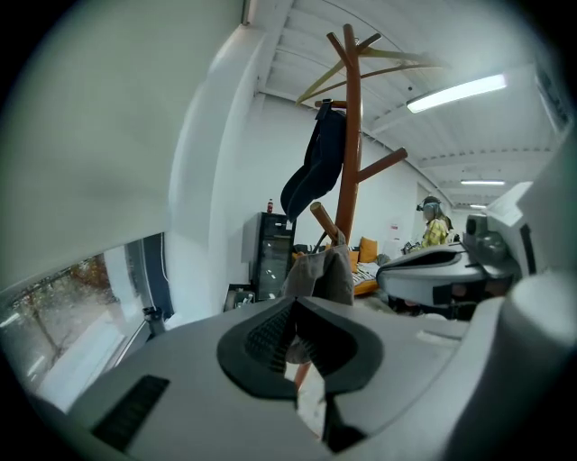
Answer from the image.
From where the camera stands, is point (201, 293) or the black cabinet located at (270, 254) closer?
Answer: The closer one is point (201, 293).
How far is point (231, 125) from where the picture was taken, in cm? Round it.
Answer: Around 67 centimeters.
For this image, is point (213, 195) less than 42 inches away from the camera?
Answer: Yes.
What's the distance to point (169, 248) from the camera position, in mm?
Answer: Estimated at 559 millimeters.
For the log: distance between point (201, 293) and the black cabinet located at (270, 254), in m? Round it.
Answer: I get 0.88 meters.
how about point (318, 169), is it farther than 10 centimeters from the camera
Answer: Yes.
